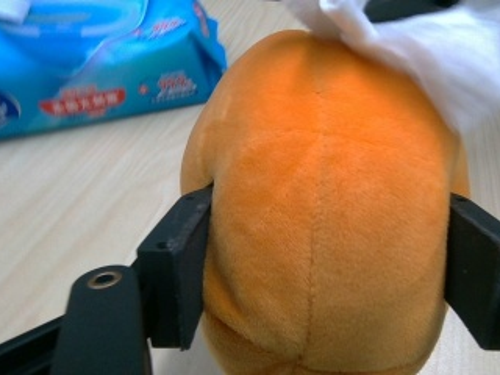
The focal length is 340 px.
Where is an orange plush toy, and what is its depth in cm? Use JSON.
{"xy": [322, 194], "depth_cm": 7.0}
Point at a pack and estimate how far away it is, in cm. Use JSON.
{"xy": [77, 71], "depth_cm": 23.9}
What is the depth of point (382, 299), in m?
0.070
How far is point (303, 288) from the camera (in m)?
0.070
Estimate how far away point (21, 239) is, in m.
0.204
